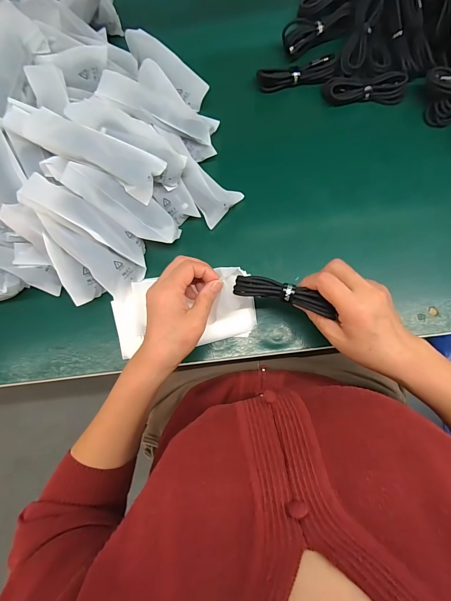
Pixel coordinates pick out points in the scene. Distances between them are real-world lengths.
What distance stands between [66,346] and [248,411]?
28.0cm

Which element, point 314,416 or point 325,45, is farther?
point 325,45

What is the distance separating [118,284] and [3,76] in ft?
0.951

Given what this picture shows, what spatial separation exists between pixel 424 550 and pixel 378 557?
0.026m

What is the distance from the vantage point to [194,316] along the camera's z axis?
31.3 centimetres

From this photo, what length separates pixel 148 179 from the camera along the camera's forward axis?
1.229 ft

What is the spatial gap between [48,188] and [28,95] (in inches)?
5.83

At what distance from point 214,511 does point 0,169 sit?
0.440 m

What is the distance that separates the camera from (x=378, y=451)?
0.208 m

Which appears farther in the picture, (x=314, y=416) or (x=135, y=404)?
(x=135, y=404)

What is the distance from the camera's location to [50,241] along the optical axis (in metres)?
0.376

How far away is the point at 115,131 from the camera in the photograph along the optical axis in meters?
0.377

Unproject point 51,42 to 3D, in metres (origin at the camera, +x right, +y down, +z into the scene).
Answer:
(-0.240, -0.355, 0.421)

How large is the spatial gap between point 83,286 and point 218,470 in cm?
27.8

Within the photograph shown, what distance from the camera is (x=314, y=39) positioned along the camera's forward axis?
44.7 cm

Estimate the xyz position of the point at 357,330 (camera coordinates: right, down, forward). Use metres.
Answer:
(0.124, 0.028, 0.287)

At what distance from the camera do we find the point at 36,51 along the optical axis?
0.400 metres

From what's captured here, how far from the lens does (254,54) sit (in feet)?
1.515

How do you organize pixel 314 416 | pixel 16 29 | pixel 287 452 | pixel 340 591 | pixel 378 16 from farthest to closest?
pixel 378 16
pixel 16 29
pixel 314 416
pixel 287 452
pixel 340 591

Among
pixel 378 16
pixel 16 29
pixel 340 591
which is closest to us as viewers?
pixel 340 591

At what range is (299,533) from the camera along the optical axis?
178mm

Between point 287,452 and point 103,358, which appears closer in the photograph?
point 287,452

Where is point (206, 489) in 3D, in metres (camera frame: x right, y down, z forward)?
(-0.013, 0.128, 0.206)
